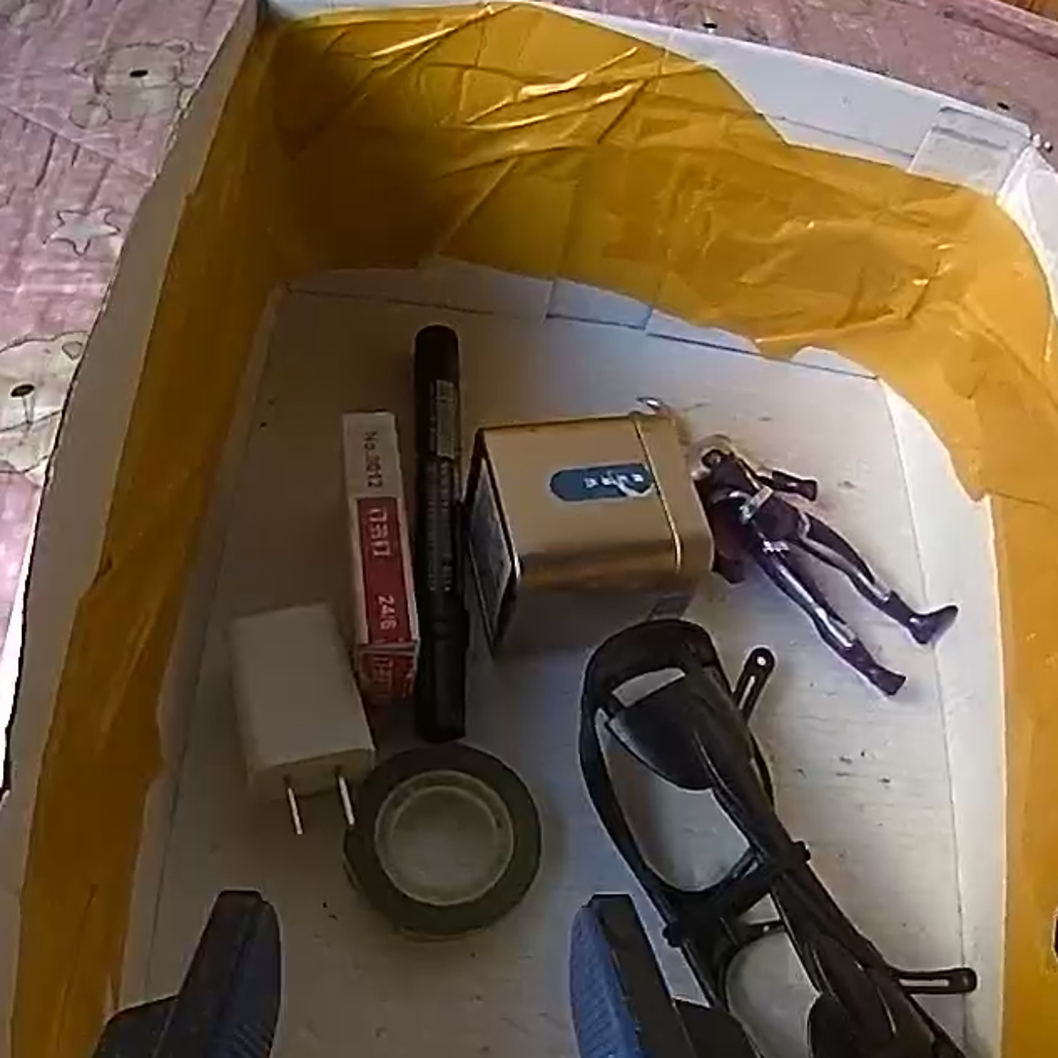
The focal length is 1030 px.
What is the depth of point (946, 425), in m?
0.295
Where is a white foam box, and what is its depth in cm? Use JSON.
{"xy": [156, 328], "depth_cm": 20.3}
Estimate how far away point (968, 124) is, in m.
0.232
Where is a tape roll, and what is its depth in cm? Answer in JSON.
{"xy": [443, 841], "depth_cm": 25.0}
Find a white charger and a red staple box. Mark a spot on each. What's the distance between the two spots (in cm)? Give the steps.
White charger: pixel (298, 696), depth ≈ 24.6 cm
Red staple box: pixel (381, 545), depth ≈ 24.8 cm
Difference in the image plane ≈ 4.1 cm
Depth difference = 24.8 - 24.6 = 0.2 cm
Distance = sqrt(difference in the image plane^2 + depth difference^2) = sqrt(4.1^2 + 0.2^2) = 4.1 cm
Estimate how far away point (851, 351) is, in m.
0.323
